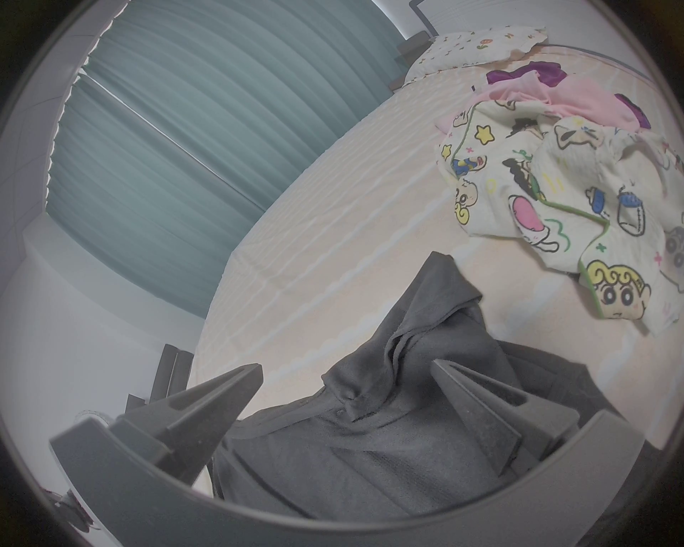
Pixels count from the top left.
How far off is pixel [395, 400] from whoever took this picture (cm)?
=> I'd estimate 12.2 cm.
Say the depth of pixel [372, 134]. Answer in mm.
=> Around 532 mm.
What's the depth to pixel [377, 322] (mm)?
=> The camera is 181 mm from pixel [377, 322].
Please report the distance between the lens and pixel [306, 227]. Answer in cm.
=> That's 43.8 cm.
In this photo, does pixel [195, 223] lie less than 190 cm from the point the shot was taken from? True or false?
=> True
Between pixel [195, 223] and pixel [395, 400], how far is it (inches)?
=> Looks like 70.3 in.
